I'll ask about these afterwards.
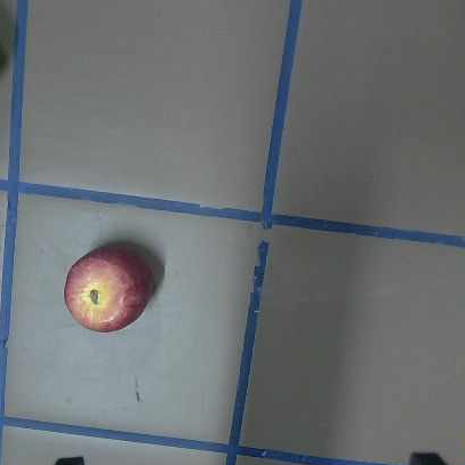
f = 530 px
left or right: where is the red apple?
left
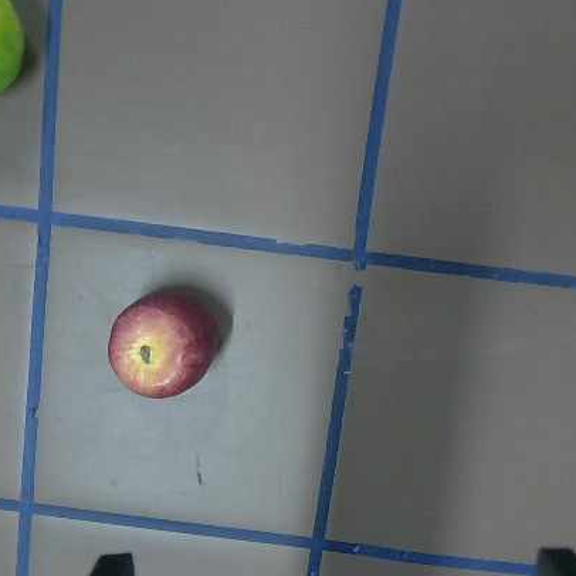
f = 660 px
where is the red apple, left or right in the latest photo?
left
